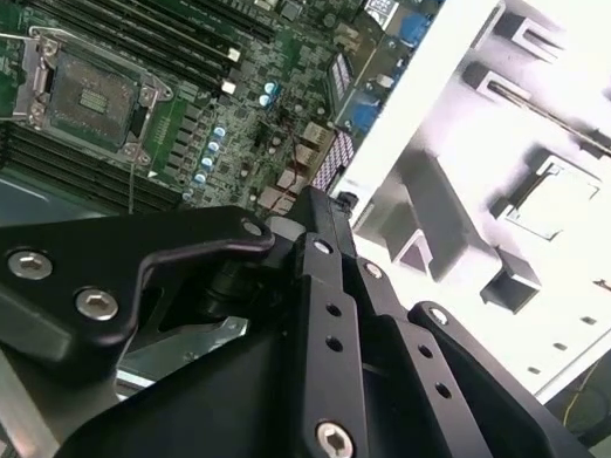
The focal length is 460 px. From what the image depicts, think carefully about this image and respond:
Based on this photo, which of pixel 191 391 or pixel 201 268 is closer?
pixel 191 391

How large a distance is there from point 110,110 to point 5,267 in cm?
29.8

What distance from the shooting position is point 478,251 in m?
0.250

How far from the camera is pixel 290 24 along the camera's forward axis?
0.307 metres

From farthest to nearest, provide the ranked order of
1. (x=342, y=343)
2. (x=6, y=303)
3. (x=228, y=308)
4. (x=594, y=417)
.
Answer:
(x=594, y=417) > (x=228, y=308) > (x=342, y=343) > (x=6, y=303)

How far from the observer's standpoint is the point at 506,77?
1.073 ft

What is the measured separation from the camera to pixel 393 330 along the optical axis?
9.7cm

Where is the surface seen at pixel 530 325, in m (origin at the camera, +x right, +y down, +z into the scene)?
(0.224, 0.096, 0.466)

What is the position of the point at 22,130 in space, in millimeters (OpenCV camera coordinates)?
(-215, -75, 342)

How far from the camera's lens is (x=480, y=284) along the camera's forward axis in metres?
0.259

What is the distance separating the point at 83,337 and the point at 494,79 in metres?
0.320

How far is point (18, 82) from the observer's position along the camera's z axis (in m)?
0.325

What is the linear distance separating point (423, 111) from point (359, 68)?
0.055 metres

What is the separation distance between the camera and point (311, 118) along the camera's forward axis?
333 mm

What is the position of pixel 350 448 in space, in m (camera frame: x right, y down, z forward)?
(0.006, 0.030, 0.063)

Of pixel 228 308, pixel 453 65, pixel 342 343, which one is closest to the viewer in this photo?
pixel 342 343

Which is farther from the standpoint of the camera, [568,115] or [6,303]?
[568,115]

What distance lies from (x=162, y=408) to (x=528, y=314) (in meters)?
0.465

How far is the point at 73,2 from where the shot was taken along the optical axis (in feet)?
0.975

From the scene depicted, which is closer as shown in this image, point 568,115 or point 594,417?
point 568,115

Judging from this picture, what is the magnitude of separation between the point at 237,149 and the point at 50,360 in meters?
0.299

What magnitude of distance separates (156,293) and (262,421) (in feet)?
0.119

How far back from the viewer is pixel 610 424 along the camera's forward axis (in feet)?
5.877
